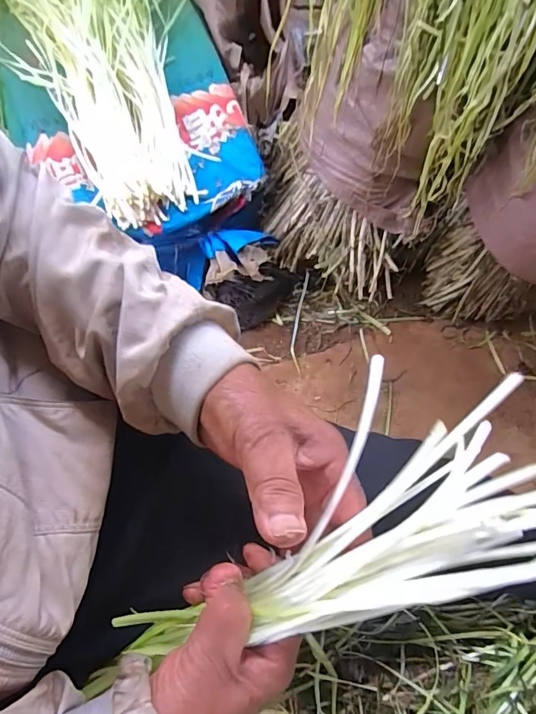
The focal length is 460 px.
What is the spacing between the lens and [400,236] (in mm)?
784

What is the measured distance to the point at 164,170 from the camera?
0.766 m

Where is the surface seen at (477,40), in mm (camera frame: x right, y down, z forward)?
(214, -312, 541)

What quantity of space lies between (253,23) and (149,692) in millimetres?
1106

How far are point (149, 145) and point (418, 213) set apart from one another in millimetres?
427

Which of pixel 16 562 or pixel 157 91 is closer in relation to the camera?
pixel 16 562

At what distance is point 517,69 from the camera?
0.535m

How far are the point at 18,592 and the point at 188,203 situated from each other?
2.084ft

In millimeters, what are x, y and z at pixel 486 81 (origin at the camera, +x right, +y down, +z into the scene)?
(232, -281, 555)

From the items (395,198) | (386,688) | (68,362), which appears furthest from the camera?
(395,198)

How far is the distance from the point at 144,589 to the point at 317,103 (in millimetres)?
701

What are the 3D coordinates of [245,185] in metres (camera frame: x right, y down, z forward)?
(-0.037, -0.254, 0.776)

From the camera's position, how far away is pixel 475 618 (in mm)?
606

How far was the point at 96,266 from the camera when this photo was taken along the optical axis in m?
0.301

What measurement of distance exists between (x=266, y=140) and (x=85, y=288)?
2.305 feet

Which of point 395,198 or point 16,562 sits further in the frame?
point 395,198

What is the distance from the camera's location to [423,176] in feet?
2.320

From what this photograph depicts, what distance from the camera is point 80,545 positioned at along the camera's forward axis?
0.289 m

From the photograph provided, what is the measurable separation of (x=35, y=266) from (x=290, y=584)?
25.2 centimetres

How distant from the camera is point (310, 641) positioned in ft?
1.851

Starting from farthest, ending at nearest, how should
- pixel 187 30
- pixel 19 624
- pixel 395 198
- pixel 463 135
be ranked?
1. pixel 187 30
2. pixel 395 198
3. pixel 463 135
4. pixel 19 624

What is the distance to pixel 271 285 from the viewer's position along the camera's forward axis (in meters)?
0.870

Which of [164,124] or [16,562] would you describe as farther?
[164,124]
